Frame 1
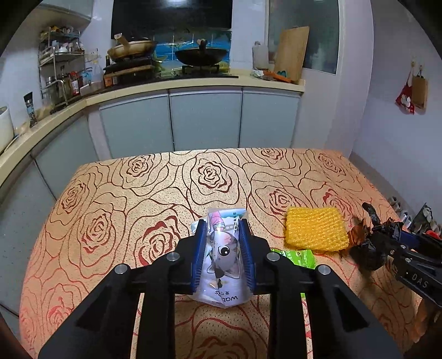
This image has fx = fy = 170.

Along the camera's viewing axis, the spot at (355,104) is 0.634 m out.
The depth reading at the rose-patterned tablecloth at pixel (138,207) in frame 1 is 0.214 m.
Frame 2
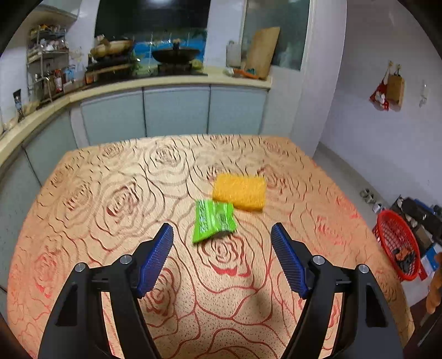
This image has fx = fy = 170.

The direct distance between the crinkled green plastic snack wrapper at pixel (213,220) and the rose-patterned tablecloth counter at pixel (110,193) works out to 0.179 m.
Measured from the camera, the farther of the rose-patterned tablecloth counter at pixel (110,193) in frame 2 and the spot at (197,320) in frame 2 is the rose-patterned tablecloth counter at pixel (110,193) in frame 2.
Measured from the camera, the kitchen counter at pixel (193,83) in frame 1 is 0.692 m away.
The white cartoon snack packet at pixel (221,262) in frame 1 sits 0.105 m from the camera.
